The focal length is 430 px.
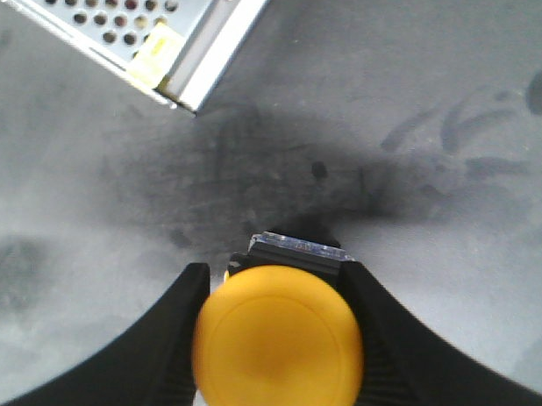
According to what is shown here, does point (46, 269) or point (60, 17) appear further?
point (46, 269)

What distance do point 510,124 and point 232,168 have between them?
0.354ft

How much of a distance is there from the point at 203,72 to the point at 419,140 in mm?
86

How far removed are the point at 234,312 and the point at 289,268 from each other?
16 millimetres

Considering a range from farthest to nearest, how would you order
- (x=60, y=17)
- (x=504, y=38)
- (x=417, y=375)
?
(x=504, y=38), (x=60, y=17), (x=417, y=375)

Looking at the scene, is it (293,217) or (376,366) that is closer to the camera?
(376,366)

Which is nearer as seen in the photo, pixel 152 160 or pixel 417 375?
pixel 417 375

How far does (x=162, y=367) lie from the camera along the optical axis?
0.072m

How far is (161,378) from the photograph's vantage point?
2.76 inches

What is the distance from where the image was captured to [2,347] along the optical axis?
17.8cm

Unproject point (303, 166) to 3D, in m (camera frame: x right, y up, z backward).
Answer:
(0.013, 0.014, -0.169)

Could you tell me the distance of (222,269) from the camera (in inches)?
6.80

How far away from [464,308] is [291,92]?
10.7cm

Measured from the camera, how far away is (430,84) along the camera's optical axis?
0.166 meters

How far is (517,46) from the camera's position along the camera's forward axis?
0.537ft

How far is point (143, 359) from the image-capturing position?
0.074m

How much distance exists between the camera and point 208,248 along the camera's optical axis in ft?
0.566

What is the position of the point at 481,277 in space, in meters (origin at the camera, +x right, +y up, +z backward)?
(0.081, -0.029, -0.169)

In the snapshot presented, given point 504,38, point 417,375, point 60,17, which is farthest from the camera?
point 504,38

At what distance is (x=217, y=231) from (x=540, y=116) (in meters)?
0.132

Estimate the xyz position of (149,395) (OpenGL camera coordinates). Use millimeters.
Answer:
(-17, -27, -64)

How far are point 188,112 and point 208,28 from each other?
38 mm

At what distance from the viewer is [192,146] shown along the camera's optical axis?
6.71 inches
